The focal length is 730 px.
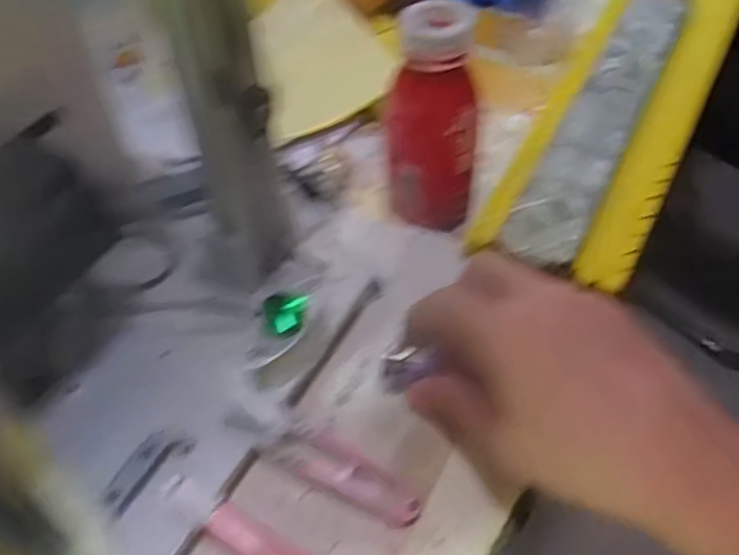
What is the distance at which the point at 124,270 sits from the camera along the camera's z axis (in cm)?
42.7

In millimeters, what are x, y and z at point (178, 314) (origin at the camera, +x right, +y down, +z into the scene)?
(-105, 20, 405)

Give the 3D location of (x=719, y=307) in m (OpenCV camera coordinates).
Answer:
(0.619, 0.053, 1.263)

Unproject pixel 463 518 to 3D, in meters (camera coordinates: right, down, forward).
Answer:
(0.045, 0.115, 0.347)

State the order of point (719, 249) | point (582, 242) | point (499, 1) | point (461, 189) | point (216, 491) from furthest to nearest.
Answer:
1. point (719, 249)
2. point (499, 1)
3. point (461, 189)
4. point (582, 242)
5. point (216, 491)

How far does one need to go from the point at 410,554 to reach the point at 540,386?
0.108 m

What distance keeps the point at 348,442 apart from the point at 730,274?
1080mm

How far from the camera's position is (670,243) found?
1276mm

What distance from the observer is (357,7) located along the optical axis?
57.7cm

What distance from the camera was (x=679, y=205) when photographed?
1.250 metres

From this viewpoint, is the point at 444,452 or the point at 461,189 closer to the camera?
the point at 444,452

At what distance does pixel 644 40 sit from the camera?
480 mm

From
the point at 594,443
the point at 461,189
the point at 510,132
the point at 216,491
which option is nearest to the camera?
the point at 594,443

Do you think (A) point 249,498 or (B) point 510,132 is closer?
(A) point 249,498

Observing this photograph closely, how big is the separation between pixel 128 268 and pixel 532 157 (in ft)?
0.798

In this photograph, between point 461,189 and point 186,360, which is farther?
point 461,189

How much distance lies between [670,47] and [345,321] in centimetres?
29.1

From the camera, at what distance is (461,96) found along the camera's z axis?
0.403 m

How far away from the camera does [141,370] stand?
37.9 centimetres

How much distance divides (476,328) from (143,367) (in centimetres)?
17.9

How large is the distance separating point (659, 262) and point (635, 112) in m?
0.929

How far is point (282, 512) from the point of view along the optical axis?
0.343 metres

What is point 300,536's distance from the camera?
338mm
